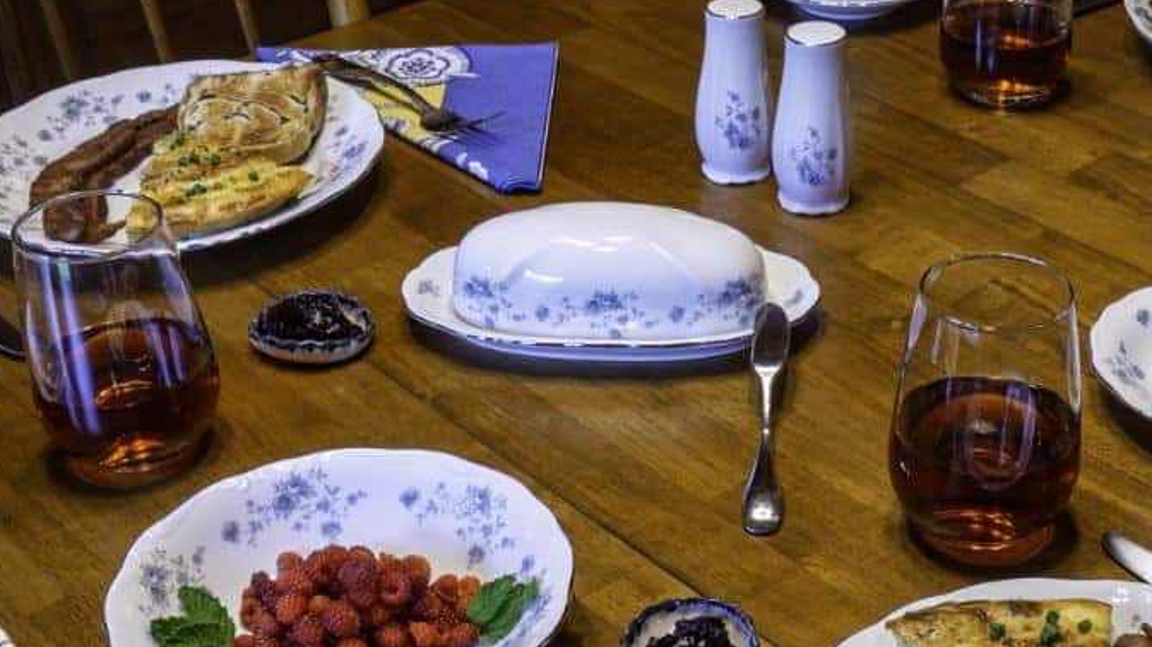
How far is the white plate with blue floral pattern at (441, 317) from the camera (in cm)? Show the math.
Edge pixels: (400, 298), (817, 306)
True size ~ 29.3 cm
Apparent size = sqrt((817 - 400)**2 + (306 - 298)**2) = 417 px
Focal length ~ 1680 px
Distance = focal length * true size / apparent size = 1680 * 29.3 / 417 = 118.0 cm
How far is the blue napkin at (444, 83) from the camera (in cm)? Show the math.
Edge pixels: (256, 55), (559, 51)
True size ~ 26.4 cm
Apparent size = sqrt((559 - 256)**2 + (55 - 51)**2) = 303 px
Distance = focal length * true size / apparent size = 1680 * 26.4 / 303 = 146.4 cm
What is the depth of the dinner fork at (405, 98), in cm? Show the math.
Edge pixels: (316, 53), (463, 133)
True size ~ 14.6 cm
Apparent size = sqrt((463 - 316)**2 + (133 - 53)**2) = 167 px
Distance = focal length * true size / apparent size = 1680 * 14.6 / 167 = 146.9 cm
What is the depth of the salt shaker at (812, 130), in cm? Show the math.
Edge pixels: (812, 20), (812, 217)
True size ~ 15.1 cm
Apparent size = 217 - 20 = 197 px
Distance = focal length * true size / apparent size = 1680 * 15.1 / 197 = 128.8 cm
